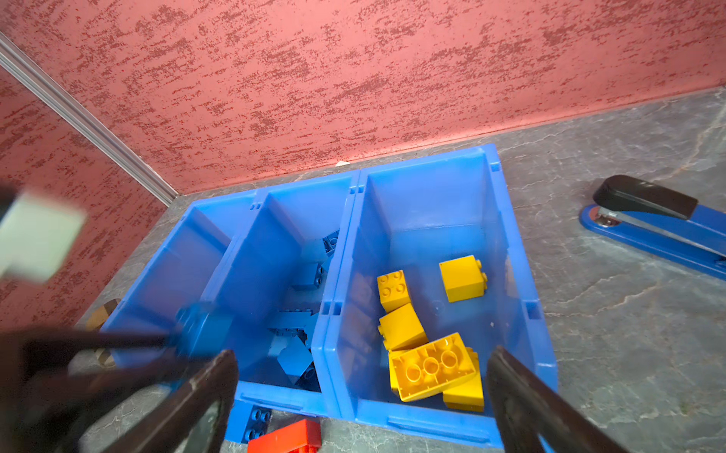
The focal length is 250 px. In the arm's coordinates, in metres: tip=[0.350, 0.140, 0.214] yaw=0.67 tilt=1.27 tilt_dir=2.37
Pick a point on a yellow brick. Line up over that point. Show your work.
Yellow brick: at (402, 329)
Going straight down, the gripper lands at: (430, 430)
Offset right in the image ≈ -0.016 m
Offset up in the image ≈ 0.081 m
Image right, in the arm's axes = (cos(yaw), sin(yaw)) = (cos(0.67), sin(0.67)) = (0.784, 0.621)
Image up, in the arm's axes = (-sin(yaw), cos(yaw)) = (-0.621, 0.784)
Move = offset right · image right + offset up · image up = -0.016 · (0.784, 0.621) + 0.081 · (-0.621, 0.784) = (-0.063, 0.054) m
Goal = tip + move = (0.350, 0.140) + (-0.063, 0.054) = (0.287, 0.194) m
Length of the move = √((-0.063)² + 0.054²) = 0.083 m
Lined up before moving (within 0.02 m)? 0.083 ≥ 0.02, so no
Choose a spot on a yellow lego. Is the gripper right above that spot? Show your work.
Yellow lego: at (465, 279)
Going straight down, the gripper lands at: (430, 430)
Offset right in the image ≈ 0.057 m
Offset up in the image ≈ 0.122 m
Image right, in the arm's axes = (cos(yaw), sin(yaw)) = (cos(0.67), sin(0.67)) = (0.784, 0.621)
Image up, in the arm's axes = (-sin(yaw), cos(yaw)) = (-0.621, 0.784)
Move = offset right · image right + offset up · image up = 0.057 · (0.784, 0.621) + 0.122 · (-0.621, 0.784) = (-0.031, 0.131) m
Goal = tip + move = (0.350, 0.140) + (-0.031, 0.131) = (0.319, 0.271) m
Length of the move = √((-0.031)² + 0.131²) = 0.135 m
Lined up (within 0.02 m)? 0.135 ≥ 0.02, so no
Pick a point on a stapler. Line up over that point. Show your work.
Stapler: at (644, 214)
Going straight down, the gripper lands at: (430, 430)
Offset right in the image ≈ 0.232 m
Offset up in the image ≈ 0.149 m
Image right, in the arm's axes = (cos(yaw), sin(yaw)) = (cos(0.67), sin(0.67)) = (0.784, 0.621)
Image up, in the arm's axes = (-sin(yaw), cos(yaw)) = (-0.621, 0.784)
Move = offset right · image right + offset up · image up = 0.232 · (0.784, 0.621) + 0.149 · (-0.621, 0.784) = (0.089, 0.261) m
Goal = tip + move = (0.350, 0.140) + (0.089, 0.261) = (0.439, 0.401) m
Length of the move = √(0.089² + 0.261²) = 0.276 m
Lined up before moving (within 0.02 m)? 0.276 ≥ 0.02, so no
